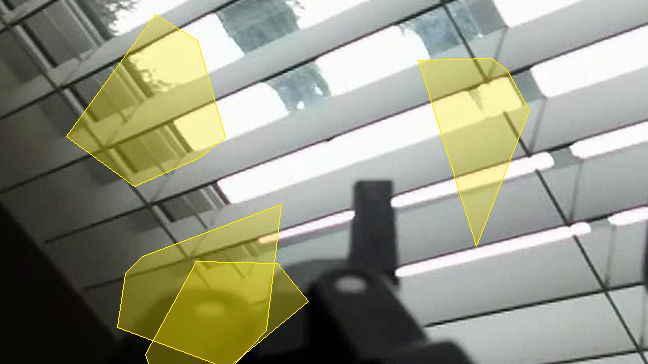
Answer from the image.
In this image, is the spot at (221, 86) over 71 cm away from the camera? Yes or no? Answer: No.
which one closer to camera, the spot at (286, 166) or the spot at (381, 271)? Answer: spot at (381, 271)
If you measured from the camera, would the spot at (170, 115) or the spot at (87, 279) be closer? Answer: spot at (170, 115)
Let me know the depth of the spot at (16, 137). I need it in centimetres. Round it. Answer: 58
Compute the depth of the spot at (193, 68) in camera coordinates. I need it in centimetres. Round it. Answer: 53
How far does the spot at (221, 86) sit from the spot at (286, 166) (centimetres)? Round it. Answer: 6
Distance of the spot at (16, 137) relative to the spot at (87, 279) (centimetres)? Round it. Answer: 11
